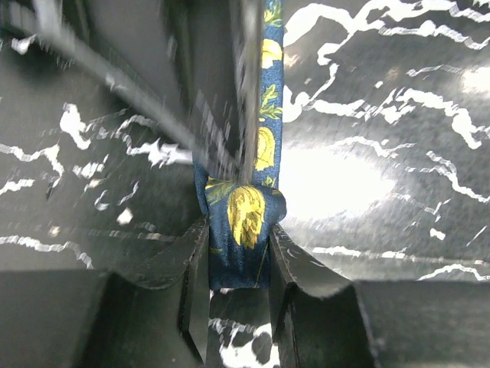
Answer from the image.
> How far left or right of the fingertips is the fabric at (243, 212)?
0.001 m right, roughly.
